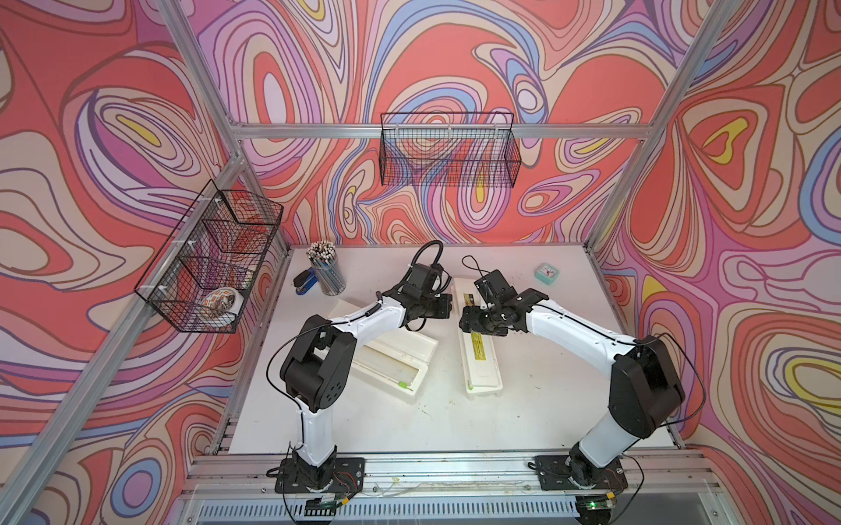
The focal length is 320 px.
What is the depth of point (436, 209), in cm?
114.6
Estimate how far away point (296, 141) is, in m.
0.952
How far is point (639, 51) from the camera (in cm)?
78.6
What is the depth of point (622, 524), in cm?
69.5
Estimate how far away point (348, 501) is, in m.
0.718
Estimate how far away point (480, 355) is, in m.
0.824
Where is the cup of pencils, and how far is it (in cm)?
(323, 254), 95.3 cm
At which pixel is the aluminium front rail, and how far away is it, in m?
(454, 491), 0.736 m
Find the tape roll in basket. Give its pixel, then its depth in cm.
(222, 299), 74.3 cm
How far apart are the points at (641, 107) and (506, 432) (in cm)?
94.7
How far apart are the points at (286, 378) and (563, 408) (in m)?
0.692
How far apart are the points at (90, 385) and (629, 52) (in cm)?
129.3
